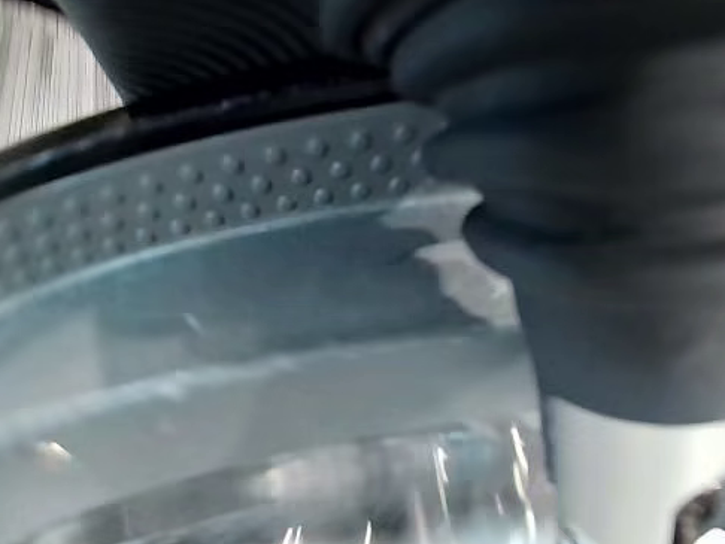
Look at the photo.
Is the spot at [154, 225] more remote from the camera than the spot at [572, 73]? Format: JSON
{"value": true}

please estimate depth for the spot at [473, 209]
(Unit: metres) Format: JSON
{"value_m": 0.072}

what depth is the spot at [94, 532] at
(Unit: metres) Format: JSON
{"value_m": 0.164}

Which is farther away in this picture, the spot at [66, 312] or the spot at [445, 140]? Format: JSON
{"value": "spot at [66, 312]"}

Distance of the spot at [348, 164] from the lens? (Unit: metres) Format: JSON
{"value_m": 0.072}

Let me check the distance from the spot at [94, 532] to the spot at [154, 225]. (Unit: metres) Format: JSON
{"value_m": 0.154}

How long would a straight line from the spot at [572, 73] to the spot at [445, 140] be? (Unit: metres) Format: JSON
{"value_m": 0.017}

